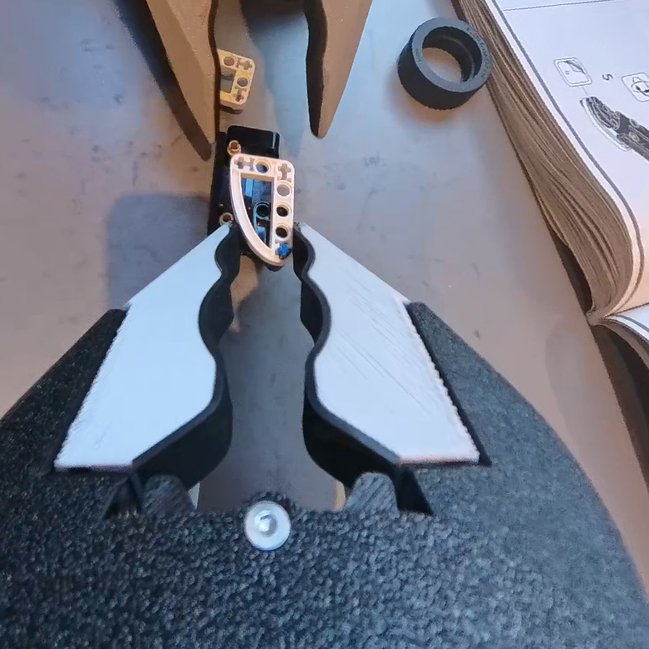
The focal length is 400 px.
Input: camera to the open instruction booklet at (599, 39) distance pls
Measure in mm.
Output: It's about 205 millimetres away.
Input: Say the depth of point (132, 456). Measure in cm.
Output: Its depth is about 6.4 centimetres.
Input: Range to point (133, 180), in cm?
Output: The camera is 15.5 centimetres from point (133, 180).
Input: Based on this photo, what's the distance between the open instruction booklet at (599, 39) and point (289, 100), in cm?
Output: It comes to 16.2 centimetres.
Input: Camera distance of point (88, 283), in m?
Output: It's roughly 0.148 metres from the lens.
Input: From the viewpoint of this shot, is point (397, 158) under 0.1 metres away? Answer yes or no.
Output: No.
